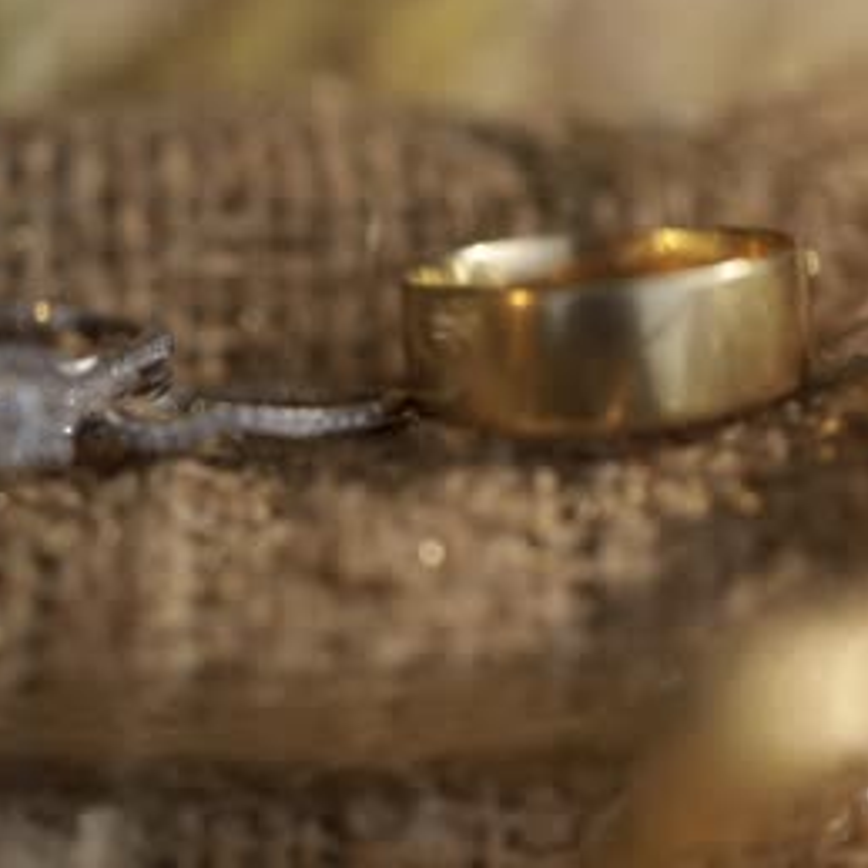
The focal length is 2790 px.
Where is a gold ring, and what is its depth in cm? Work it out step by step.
Pixel: (611, 330)
Opposite edges: (407, 346), (809, 316)
Apparent size = sqrt((809 - 407)^2 + (346 - 316)^2) = 403 px
Real size: about 2.0 cm
Depth = focal length * real size / apparent size = 2790 * 2.0 / 403 = 13.8 cm
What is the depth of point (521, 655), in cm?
13.4
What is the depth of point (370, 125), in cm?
17.2
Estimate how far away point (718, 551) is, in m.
0.14
